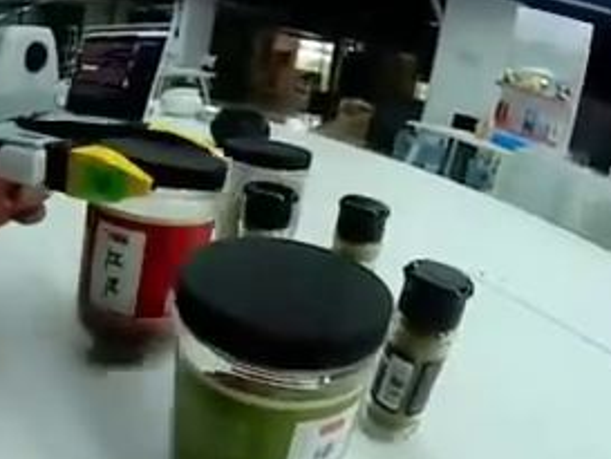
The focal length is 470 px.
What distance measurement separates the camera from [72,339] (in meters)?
0.302

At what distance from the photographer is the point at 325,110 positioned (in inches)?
220.72

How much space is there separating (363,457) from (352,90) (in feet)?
18.276

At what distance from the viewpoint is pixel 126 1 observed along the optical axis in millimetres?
5337

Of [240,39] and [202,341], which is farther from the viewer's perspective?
[240,39]

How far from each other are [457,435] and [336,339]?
194mm

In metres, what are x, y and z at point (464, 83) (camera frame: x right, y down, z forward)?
(1.840, -1.721, 5.092)

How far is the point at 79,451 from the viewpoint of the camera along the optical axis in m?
0.212

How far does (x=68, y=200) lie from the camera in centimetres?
56.3

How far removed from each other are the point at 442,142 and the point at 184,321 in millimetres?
4529

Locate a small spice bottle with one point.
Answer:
(419, 345)

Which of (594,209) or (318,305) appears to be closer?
(318,305)

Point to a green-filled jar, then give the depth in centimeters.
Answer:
(280, 386), 15.0 centimeters

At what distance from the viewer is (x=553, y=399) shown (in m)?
0.347

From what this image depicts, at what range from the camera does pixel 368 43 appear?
5.319m

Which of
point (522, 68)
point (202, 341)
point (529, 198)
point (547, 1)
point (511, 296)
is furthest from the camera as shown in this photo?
point (547, 1)

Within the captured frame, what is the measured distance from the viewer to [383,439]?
0.887 feet

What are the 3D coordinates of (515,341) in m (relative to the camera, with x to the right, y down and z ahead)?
(0.213, 0.105, 0.432)

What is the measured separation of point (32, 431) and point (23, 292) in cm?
16.6
